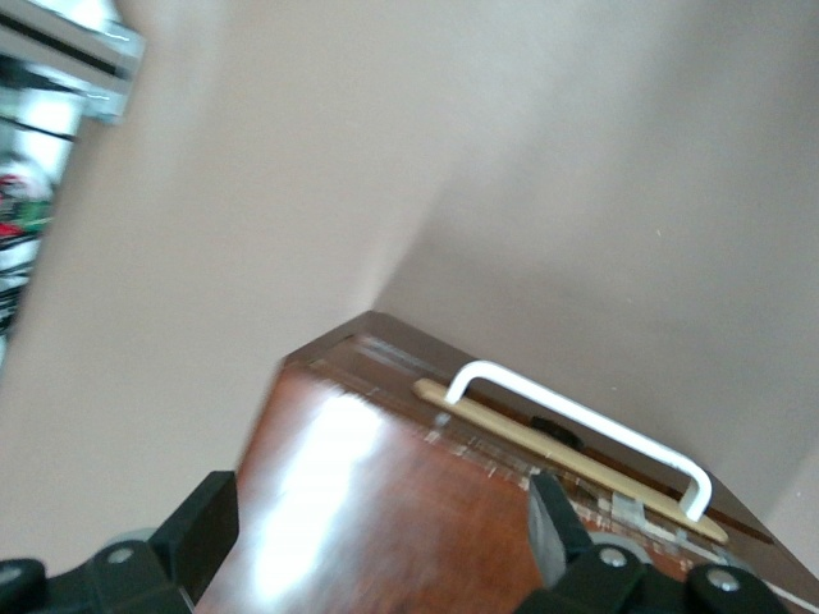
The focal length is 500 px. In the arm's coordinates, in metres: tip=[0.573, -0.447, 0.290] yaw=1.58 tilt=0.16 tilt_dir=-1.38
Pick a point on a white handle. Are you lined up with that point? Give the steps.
White handle: at (576, 416)
Spot straight below the gripper: (441, 367)
Error right in the picture ≈ 0.087 m
Error up in the picture ≈ -0.018 m
Picture right, in the arm's axes = (cos(yaw), sin(yaw)) = (cos(1.58), sin(1.58)) = (-0.009, 1.000)
Picture up, in the arm's axes = (-sin(yaw), cos(yaw)) = (-1.000, -0.009)
Move = error right × picture right + error up × picture up = 0.087 × (-0.009, 1.000) + (-0.018) × (-1.000, -0.009) = (0.017, 0.087) m
Target = tip + move = (0.573, -0.447) + (0.017, 0.087) = (0.590, -0.360) m
Distance to move = √(0.017² + 0.087²) = 0.089 m
Lined up (within 0.02 m)? 0.089 ≥ 0.02, so no
